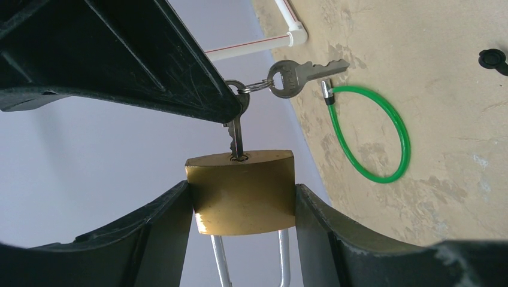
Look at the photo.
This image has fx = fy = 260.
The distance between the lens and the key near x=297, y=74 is 5 inches.
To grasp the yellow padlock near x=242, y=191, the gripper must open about 2 inches.
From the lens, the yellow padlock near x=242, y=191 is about 5 inches away.
